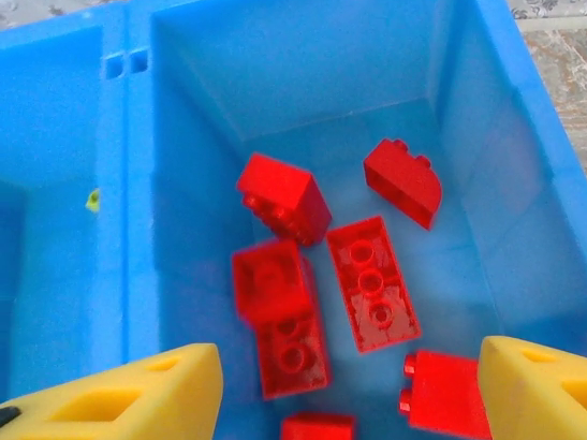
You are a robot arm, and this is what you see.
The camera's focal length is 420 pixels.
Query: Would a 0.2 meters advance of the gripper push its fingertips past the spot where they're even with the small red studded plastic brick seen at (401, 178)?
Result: yes
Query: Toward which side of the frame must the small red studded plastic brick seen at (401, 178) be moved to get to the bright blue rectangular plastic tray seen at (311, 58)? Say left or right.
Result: left
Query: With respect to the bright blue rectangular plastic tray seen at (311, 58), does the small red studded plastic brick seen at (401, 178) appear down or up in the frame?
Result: down
